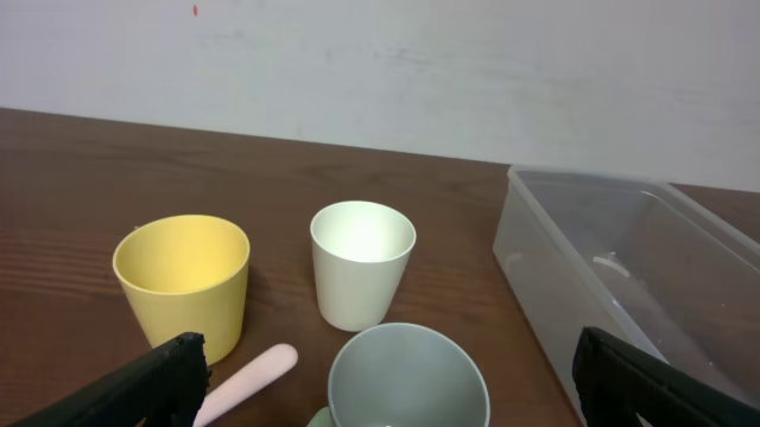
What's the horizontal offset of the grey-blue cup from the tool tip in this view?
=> Right 1.4 centimetres.
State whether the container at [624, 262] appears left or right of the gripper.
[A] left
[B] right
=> B
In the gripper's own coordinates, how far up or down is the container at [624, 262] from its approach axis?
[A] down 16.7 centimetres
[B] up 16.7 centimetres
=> A
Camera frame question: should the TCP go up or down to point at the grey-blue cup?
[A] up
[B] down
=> B
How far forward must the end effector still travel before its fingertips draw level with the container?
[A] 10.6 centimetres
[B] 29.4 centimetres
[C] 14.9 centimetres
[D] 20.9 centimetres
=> B
